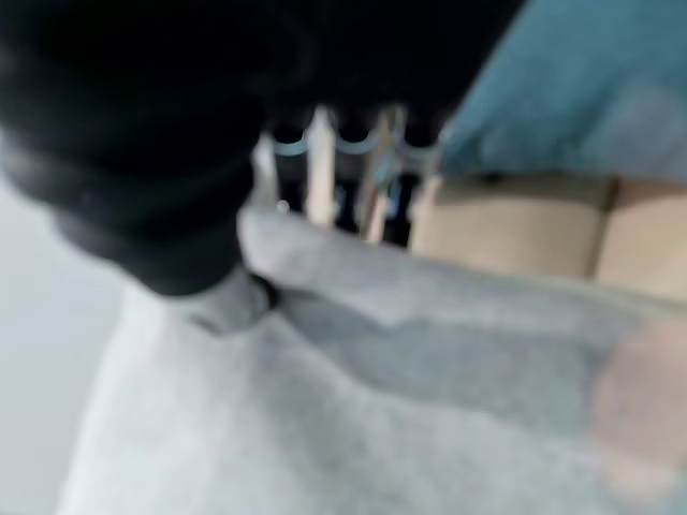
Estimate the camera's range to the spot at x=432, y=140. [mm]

Roughly 100 mm.

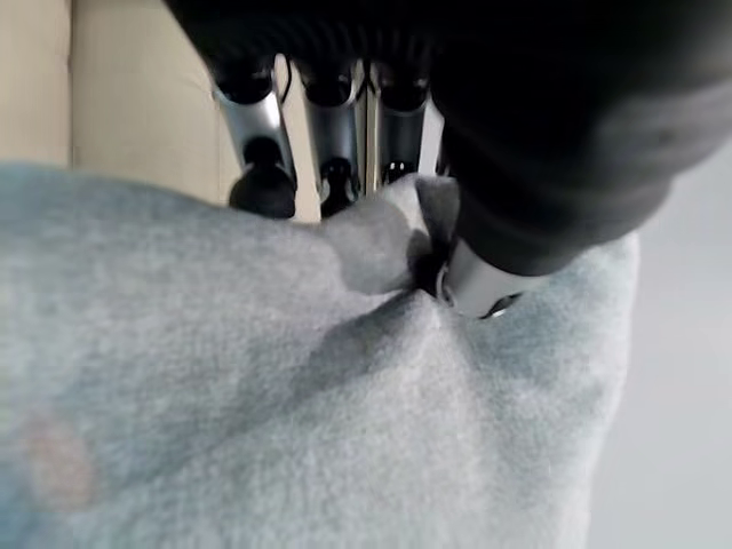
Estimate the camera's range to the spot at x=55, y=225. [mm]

Roughly 73 mm.

